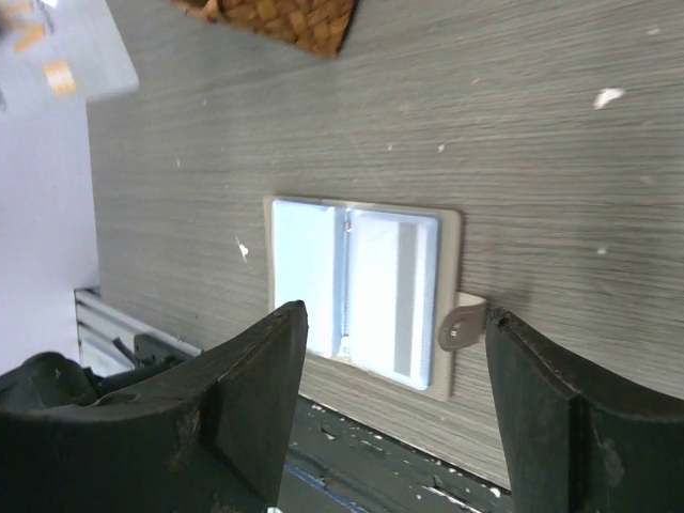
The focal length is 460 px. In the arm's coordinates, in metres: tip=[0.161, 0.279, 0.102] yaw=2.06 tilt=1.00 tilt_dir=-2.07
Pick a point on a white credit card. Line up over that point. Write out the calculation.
White credit card: pixel (55, 59)
Spot straight below the gripper: (521, 285)
Error right in the image ~ -0.116 m
Error up in the image ~ 0.091 m
Image right, in the arm's axes = (cos(yaw), sin(yaw)) = (cos(2.06), sin(2.06)) = (-0.470, 0.883)
Image up, in the arm's axes = (-sin(yaw), cos(yaw)) = (-0.883, -0.470)
Move = error right * image right + error up * image up = -0.116 * (-0.470, 0.883) + 0.091 * (-0.883, -0.470) = (-0.026, -0.145) m
Goal = tip + move = (0.161, 0.279) + (-0.026, -0.145) = (0.135, 0.134) m
Length of the move = sqrt((-0.026)**2 + (-0.145)**2) = 0.147 m
Already lined up (within 0.02 m)? 0.147 >= 0.02, so no
